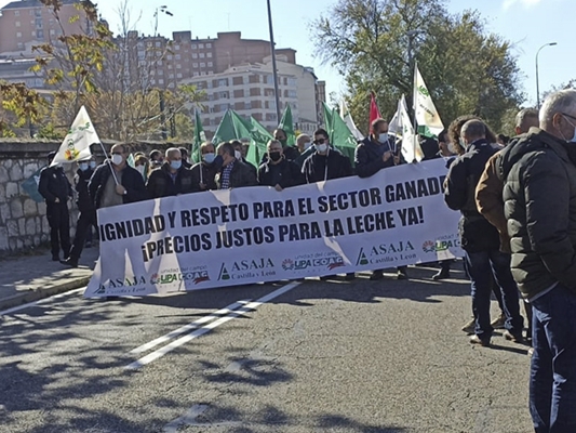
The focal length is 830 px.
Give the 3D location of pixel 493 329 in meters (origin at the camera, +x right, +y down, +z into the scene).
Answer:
(1.90, 1.04, 7.59)

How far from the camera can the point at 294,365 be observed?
674 cm

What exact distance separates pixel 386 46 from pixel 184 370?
4208 centimetres

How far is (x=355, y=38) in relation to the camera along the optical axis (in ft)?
160

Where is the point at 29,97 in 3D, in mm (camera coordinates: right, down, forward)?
(-6547, -3003, 21284)

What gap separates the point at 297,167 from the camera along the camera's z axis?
12183 mm

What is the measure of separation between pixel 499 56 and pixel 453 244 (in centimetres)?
5692

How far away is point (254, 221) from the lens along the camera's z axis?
11346mm

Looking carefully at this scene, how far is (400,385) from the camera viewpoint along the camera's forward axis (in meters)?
5.96

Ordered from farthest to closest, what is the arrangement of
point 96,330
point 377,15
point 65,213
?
point 377,15 > point 65,213 > point 96,330

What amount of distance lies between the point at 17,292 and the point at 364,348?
6517mm

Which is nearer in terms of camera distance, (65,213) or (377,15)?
(65,213)

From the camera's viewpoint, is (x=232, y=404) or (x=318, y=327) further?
(x=318, y=327)

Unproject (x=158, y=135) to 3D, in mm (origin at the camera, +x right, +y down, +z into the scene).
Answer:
(-6435, -4001, 41435)

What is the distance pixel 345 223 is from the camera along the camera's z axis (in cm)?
1124

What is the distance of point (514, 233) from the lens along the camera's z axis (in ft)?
13.4

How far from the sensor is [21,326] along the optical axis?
9.68 meters

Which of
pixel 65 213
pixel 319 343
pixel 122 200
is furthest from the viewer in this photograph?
pixel 65 213

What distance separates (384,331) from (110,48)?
19.0 m

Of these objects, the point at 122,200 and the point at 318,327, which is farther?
the point at 122,200

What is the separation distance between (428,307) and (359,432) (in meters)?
4.03

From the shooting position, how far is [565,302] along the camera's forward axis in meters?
3.93

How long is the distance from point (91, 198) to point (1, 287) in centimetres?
214
